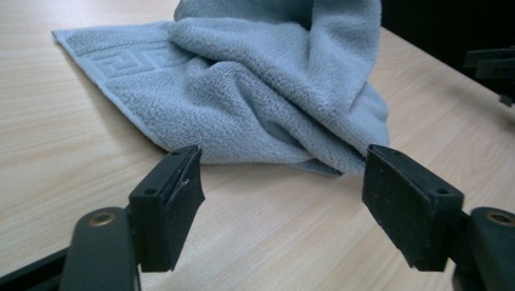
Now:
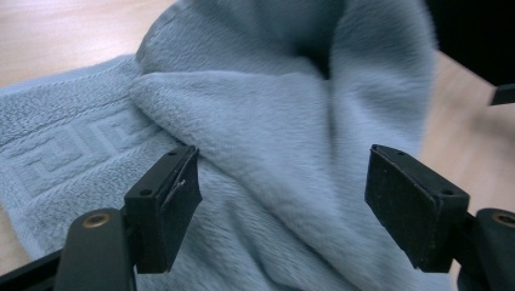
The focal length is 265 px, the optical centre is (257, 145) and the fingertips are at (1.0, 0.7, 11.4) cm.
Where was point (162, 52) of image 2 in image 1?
[194, 5]
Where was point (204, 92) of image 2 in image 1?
[222, 29]
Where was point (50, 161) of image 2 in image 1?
[118, 64]
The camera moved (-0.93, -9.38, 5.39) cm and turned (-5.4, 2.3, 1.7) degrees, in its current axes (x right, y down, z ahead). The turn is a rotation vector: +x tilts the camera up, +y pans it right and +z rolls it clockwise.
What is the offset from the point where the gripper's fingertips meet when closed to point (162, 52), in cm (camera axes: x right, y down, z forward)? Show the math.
In image 1: (194, 5)
Lens distortion: small
Without the rotation = (194, 5) rotated by (5.4, -2.3, -1.7) degrees = (174, -28)
Disparity in y = -28 - 52 = -80 px
Pixels from centre = -28 - 145 = -173 px
Depth = (focal length · move down - pixels from centre · move ahead) / disparity = (265 · (-9.38) - (-173) · 5.39) / (-80) = (-2485.7 - (-932.47)) / (-80) = -1553.23 / (-80) = 19.4 cm
Right of the camera = (x - centre x) · depth / focal length = (162 - 257) · 19.4 / 265 = -7.0 cm
Down from the camera = (y - centre y) · depth / focal length = (52 - 145) · 19.4 / 265 = -6.8 cm
From the fingertips = (right, down, depth) - fingertips = (-7.0, -6.8, 19.4) - (1.0, 0.7, 11.4) = (-8.0, -7.5, 8.0) cm
Would the fingertips close on that exact spot? no
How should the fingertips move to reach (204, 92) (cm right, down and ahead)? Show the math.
In image 1: (222, 29)
Lens distortion: small
Without the rotation = (222, 29) rotated by (5.4, -2.3, -1.7) degrees = (205, -2)
Disparity in y = -2 - 92 = -94 px
Pixels from centre = -2 - 145 = -147 px
Depth = (focal length · move down - pixels from centre · move ahead) / disparity = (265 · (-9.38) - (-147) · 5.39) / (-94) = (-2485.7 - (-792.33)) / (-94) = -1693.37 / (-94) = 18.0 cm
Right of the camera = (x - centre x) · depth / focal length = (204 - 257) · 18.0 / 265 = -3.6 cm
Down from the camera = (y - centre y) · depth / focal length = (92 - 145) · 18.0 / 265 = -3.6 cm
From the fingertips = (right, down, depth) - fingertips = (-3.6, -3.6, 18.0) - (1.0, 0.7, 11.4) = (-4.6, -4.3, 6.6) cm
Would the fingertips close on that exact spot? no
